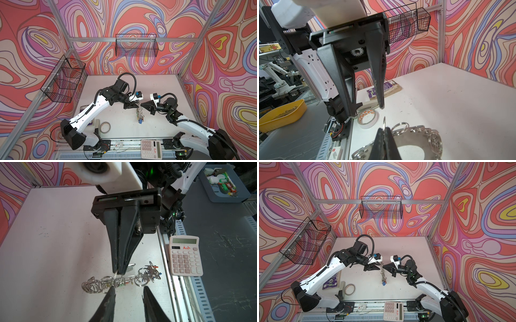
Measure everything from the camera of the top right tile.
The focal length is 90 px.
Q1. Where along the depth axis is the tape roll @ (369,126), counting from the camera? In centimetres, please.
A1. 40.8 cm.

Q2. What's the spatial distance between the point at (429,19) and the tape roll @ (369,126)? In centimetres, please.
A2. 58.3 cm.

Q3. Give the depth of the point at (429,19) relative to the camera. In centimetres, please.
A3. 51.2 cm.

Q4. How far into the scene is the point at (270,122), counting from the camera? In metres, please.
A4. 0.491 m.

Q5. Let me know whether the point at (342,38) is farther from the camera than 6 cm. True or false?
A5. True.

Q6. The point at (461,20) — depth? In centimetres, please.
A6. 58.7 cm.

